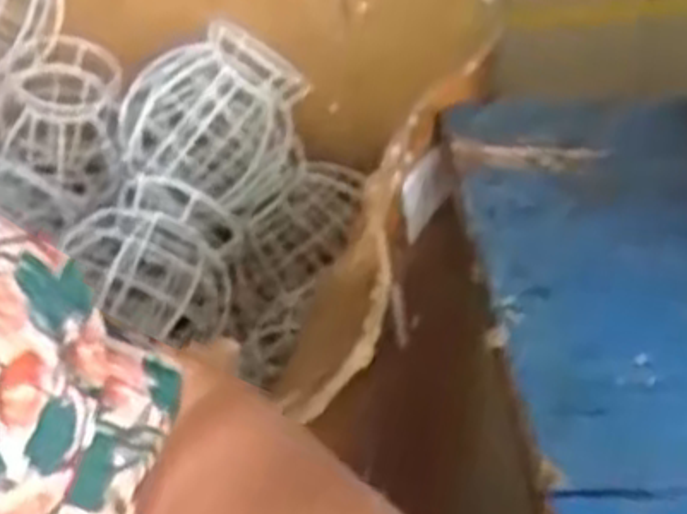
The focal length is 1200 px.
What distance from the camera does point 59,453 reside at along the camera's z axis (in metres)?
0.24

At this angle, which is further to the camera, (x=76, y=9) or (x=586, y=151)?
(x=76, y=9)

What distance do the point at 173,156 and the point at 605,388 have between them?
2.125 feet

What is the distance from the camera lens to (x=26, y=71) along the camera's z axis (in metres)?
1.09

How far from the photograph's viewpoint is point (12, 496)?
0.767 feet

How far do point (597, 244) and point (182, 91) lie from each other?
521 mm

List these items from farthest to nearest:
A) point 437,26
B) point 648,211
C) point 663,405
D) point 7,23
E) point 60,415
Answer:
1. point 7,23
2. point 437,26
3. point 648,211
4. point 663,405
5. point 60,415

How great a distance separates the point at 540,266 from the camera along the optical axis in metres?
0.58

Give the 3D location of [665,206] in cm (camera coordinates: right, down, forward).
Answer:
(16.6, -2.6, 62.9)

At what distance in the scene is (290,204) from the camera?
1044 mm

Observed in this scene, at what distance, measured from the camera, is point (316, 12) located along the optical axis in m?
1.15

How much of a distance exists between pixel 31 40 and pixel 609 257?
2.281ft

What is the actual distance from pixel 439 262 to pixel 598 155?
0.368 ft

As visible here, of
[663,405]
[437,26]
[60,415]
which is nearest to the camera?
[60,415]

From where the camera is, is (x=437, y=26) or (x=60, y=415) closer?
(x=60, y=415)

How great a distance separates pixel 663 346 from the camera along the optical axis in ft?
1.72

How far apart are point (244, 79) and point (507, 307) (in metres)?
0.50

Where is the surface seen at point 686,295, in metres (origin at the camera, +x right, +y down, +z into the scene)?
(0.156, 0.017, 0.558)

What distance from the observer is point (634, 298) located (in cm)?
56.2

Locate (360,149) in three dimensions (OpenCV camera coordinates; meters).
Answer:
(0.017, -0.107, 1.191)

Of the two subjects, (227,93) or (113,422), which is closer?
(113,422)

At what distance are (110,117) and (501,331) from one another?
62.2cm

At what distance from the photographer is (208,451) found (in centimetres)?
26.1
